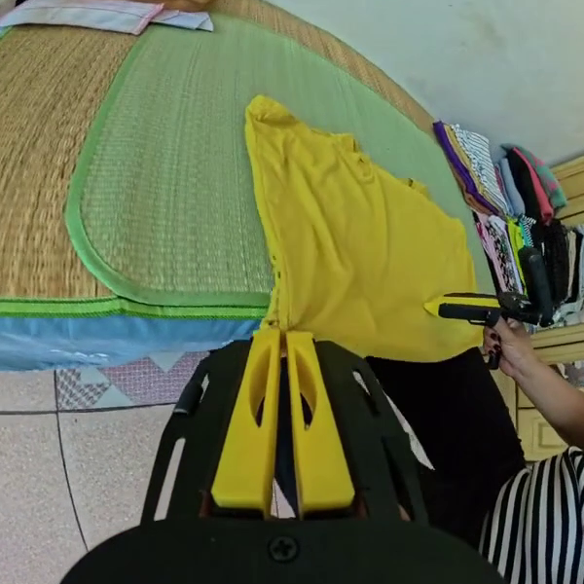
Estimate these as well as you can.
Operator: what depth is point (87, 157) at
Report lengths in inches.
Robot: Its depth is about 10.1 in.
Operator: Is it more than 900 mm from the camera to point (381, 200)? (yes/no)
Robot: No.
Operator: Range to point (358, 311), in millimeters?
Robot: 419 mm from the camera.
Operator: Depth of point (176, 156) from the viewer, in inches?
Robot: Close to 12.8 in.
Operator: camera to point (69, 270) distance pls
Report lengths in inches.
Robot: I'd say 8.6 in.
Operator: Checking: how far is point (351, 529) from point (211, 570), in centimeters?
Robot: Best guess: 3.1 cm.
